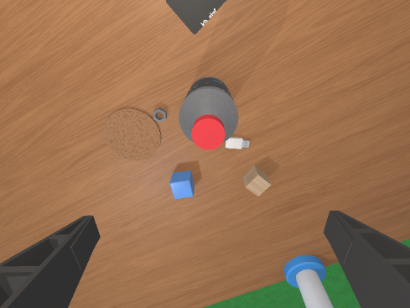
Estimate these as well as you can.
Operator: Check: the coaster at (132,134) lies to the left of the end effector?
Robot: yes
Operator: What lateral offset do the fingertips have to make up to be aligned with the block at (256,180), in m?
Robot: right: 0.08 m
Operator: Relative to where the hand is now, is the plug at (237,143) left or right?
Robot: right
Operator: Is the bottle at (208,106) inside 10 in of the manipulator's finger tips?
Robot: yes
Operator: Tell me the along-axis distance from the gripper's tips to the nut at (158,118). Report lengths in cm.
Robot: 25 cm
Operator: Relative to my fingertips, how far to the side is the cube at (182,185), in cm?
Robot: left: 5 cm
